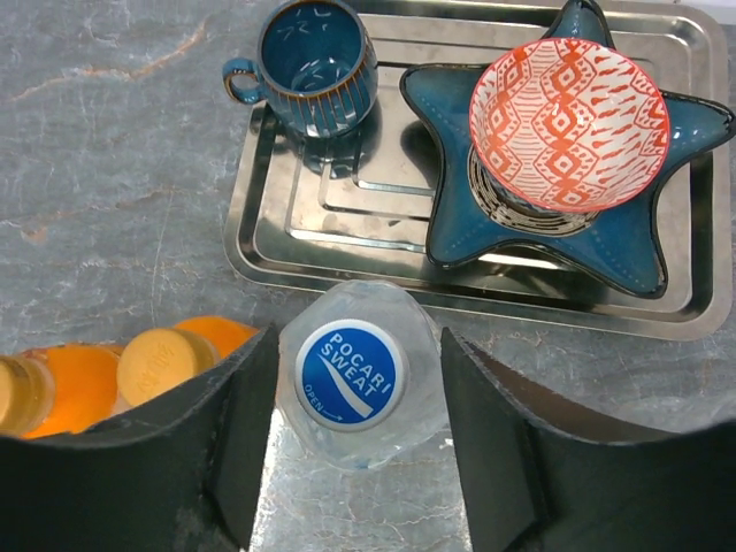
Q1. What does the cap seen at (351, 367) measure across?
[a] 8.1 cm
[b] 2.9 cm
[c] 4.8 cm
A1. b

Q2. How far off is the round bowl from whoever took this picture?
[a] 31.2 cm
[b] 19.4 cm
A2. a

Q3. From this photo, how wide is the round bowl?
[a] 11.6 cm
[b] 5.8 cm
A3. a

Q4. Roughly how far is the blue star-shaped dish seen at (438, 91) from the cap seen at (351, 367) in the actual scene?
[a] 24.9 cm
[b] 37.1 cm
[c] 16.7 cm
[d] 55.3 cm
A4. a

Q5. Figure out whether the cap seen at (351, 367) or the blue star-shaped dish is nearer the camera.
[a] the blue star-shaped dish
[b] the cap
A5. b

